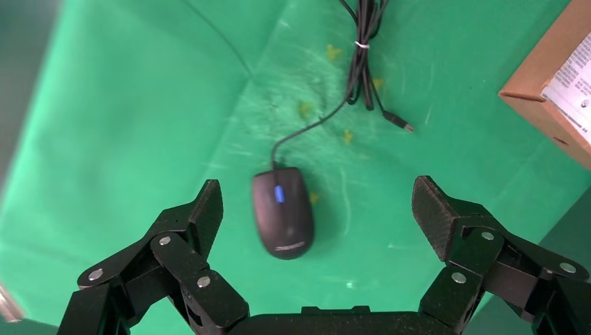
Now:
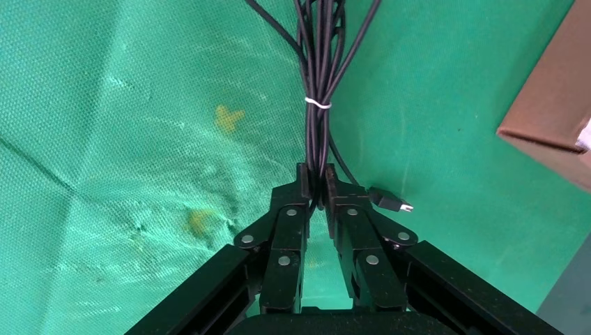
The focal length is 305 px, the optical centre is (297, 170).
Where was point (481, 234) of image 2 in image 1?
[482, 173]
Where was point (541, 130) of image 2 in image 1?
[523, 89]
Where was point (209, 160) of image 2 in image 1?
[317, 74]
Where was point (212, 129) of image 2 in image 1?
[323, 57]
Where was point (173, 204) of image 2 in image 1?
[294, 95]
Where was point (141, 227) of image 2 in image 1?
[275, 105]
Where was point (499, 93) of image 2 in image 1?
[502, 67]
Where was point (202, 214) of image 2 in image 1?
[307, 106]
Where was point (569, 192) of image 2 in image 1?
[559, 157]
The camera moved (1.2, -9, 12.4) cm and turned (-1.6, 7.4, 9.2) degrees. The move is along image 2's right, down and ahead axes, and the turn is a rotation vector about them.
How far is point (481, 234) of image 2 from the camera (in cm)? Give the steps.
In image 1: (482, 173)
Lens distortion: small
Corrected for the turn = (482, 173) rotated by (1.6, -7.4, -9.2) degrees = (430, 140)
Parallax in y = 140 - 234 = -94 px
Pixels from centre = 140 - 170 = -30 px
Depth = (focal length * move down - pixels from centre * move ahead) / parallax = (305 * (-9) - (-30) * 12.4) / (-94) = (-2745 - (-372)) / (-94) = -2373 / (-94) = 25.2 cm
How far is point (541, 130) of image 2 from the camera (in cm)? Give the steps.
In image 1: (523, 89)
Lens distortion: small
Corrected for the turn = (523, 89) rotated by (1.6, -7.4, -9.2) degrees = (454, 57)
Parallax in x = 454 - 541 = -87 px
Pixels from centre = 454 - 297 = 157 px
Depth = (focal length * move right - pixels from centre * move ahead) / parallax = (305 * 1.2 - 157 * 12.4) / (-87) = (366 - 1946.8) / (-87) = -1580.8 / (-87) = 18.2 cm
